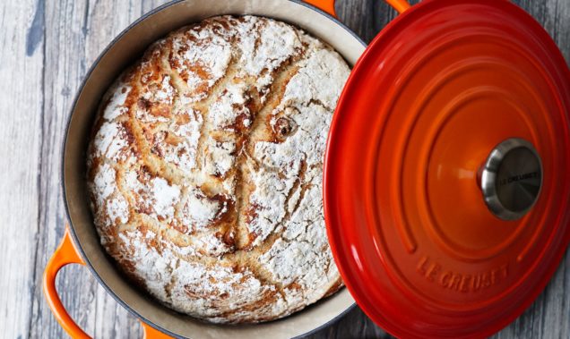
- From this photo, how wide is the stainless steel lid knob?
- around 2 in
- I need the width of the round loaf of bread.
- around 9 in
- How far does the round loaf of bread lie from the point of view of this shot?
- around 24 in
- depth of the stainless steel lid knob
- around 22 in
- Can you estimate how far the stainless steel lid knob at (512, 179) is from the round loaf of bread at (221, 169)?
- around 8 in
